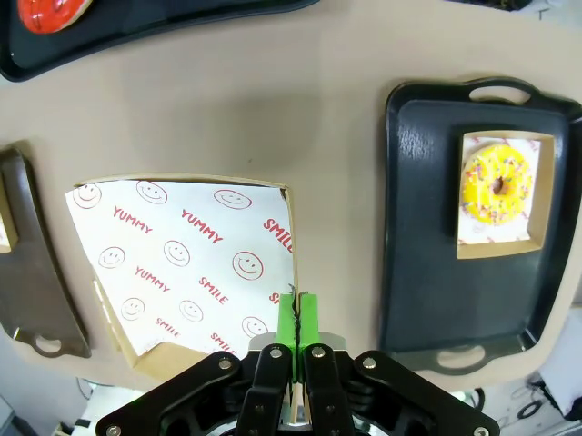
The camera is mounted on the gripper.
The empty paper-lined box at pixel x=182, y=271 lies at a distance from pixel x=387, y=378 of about 11.7 cm.
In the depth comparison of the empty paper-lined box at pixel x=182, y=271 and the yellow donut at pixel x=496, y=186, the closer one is the empty paper-lined box.
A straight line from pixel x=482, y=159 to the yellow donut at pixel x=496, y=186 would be 3.9 cm long.
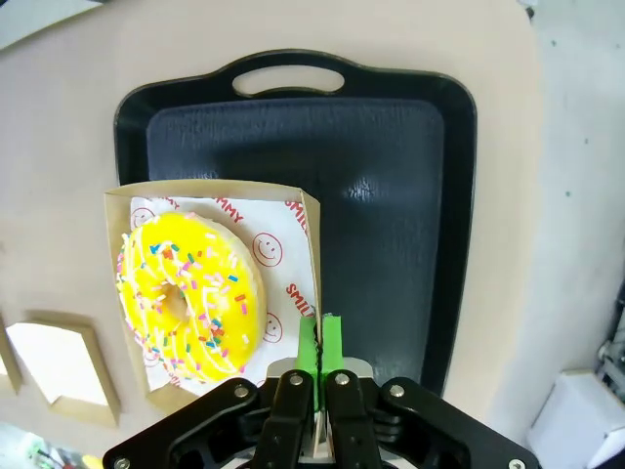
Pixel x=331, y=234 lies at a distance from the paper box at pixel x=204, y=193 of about 14.8 cm.
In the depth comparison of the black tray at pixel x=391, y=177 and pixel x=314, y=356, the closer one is pixel x=314, y=356.
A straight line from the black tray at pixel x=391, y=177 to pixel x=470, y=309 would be 15.2 cm long.
